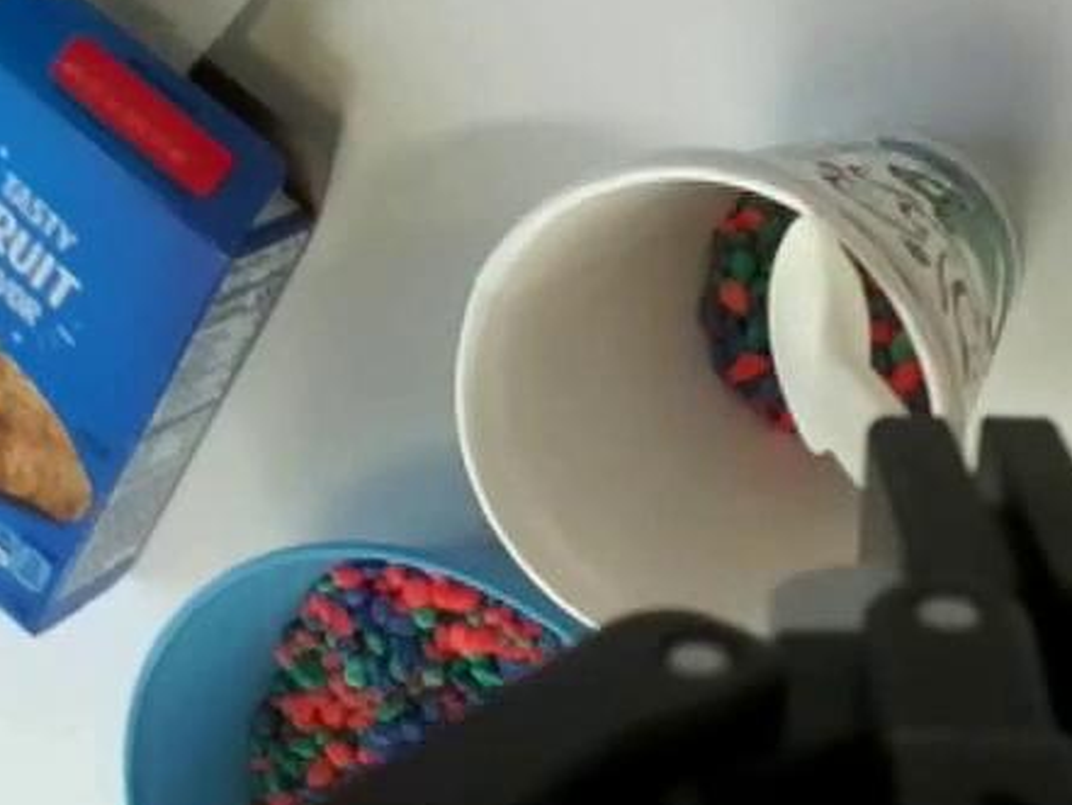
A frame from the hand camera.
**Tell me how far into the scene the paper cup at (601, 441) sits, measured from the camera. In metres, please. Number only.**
0.340

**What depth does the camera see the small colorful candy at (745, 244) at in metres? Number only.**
0.383

